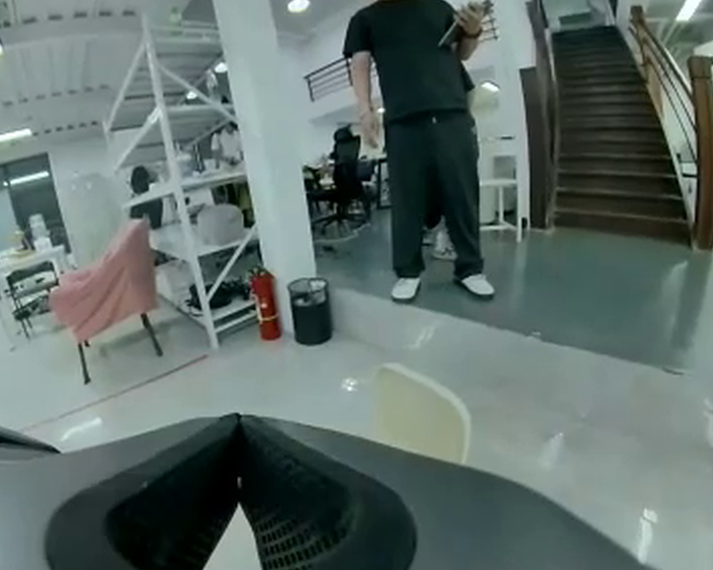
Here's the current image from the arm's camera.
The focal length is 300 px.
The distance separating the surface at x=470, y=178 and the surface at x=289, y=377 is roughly 3.9 feet.
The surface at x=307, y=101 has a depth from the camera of 26.1 feet.
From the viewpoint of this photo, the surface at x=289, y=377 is 4.6 feet away.
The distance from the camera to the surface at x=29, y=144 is 8.9 feet.
